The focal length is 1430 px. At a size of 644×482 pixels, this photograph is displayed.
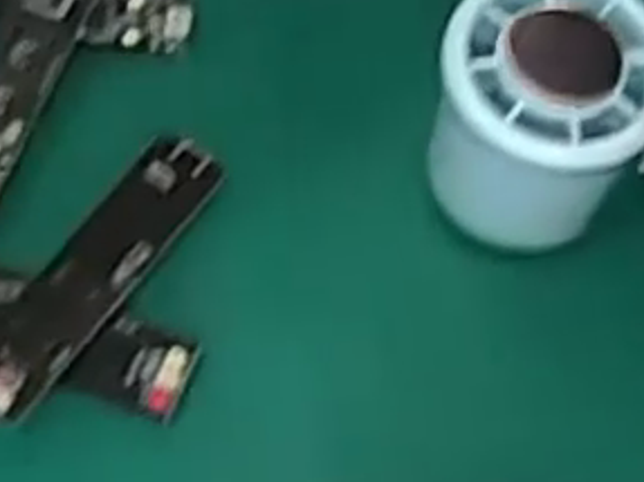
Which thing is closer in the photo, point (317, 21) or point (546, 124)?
point (546, 124)

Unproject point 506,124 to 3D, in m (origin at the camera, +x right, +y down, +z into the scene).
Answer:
(0.044, -0.028, 0.341)

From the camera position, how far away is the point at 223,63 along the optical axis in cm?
42.1

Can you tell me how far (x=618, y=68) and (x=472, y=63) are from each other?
0.035 metres

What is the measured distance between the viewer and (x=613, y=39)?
0.349 m

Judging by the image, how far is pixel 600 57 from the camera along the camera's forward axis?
1.128ft

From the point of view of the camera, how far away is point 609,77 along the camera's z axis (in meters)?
0.343

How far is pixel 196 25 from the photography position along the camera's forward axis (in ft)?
1.390

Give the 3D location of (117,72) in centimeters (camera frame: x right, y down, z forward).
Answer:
(-6.0, -4.9, 41.9)

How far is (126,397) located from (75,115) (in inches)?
3.37

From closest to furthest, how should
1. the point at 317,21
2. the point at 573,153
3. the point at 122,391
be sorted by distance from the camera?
the point at 573,153, the point at 122,391, the point at 317,21

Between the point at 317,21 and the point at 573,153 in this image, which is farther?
the point at 317,21

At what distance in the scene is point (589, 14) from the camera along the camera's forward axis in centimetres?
35.2

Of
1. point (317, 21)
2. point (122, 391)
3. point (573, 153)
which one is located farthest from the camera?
point (317, 21)

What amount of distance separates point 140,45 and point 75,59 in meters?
0.019

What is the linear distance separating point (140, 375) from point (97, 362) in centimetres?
1.2

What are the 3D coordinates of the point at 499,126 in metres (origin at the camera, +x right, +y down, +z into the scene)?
(0.043, -0.027, 0.341)

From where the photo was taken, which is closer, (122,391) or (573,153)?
(573,153)

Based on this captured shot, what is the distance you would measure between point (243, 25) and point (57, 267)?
0.300 feet

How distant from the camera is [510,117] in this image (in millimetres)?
342

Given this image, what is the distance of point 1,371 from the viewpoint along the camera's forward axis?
38.0 centimetres

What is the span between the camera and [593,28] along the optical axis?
0.348 meters
